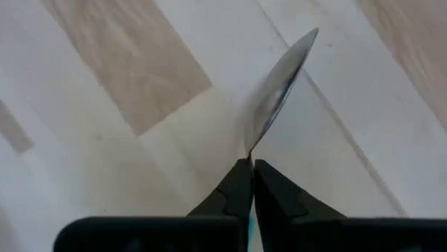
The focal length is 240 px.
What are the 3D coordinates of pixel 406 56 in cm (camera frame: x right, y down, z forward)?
(10.3, -3.9, 13.0)

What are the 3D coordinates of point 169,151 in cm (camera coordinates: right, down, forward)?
(-2.7, 1.3, 12.2)

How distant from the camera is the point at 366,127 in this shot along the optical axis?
12.7cm

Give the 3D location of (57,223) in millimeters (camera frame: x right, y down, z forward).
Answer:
(-83, 49, 118)

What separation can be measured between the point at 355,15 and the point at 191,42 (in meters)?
0.092

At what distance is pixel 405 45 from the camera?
130 mm

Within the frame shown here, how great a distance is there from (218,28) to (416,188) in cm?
13.9

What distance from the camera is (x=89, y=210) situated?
0.119m

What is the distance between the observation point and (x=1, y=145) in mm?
119

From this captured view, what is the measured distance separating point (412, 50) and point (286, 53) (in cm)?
7.3

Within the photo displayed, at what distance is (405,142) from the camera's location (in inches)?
5.01

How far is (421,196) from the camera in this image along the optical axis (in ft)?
0.413

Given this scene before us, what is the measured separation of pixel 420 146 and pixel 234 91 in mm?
108

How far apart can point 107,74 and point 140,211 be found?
0.072 meters

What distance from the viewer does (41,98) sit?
0.121 m

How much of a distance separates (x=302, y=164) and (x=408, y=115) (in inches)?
2.61

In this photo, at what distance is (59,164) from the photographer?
0.120m

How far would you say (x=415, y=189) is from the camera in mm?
126
